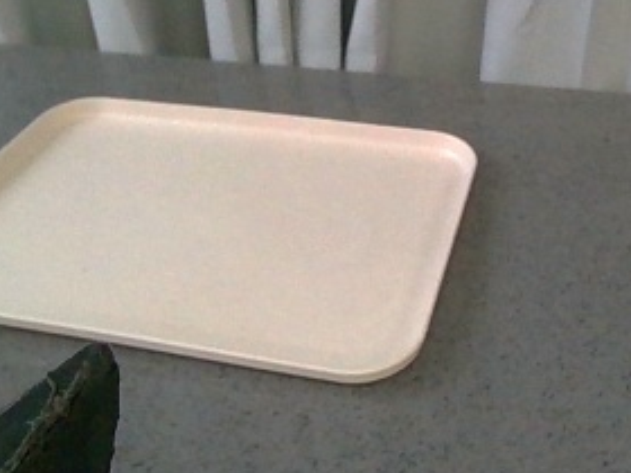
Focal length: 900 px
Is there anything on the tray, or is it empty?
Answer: It's empty
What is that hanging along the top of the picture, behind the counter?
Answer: Pale, curtain-like fabric
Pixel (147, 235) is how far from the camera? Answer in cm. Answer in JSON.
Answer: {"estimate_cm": 54.5}
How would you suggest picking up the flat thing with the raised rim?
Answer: Grip it by its raised rim and keep it level as you lift.
